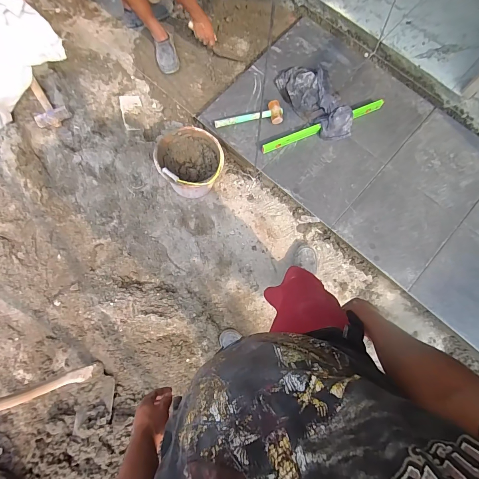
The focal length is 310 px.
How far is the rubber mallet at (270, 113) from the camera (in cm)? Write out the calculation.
Edges: (214, 127), (280, 103)
True span ~ 32.6 cm
Apparent span = sqrt((280 - 214)**2 + (127 - 103)**2) = 70 px
Depth = focal length * true span / apparent span = 310 * 32.6 / 70 = 144.4 cm
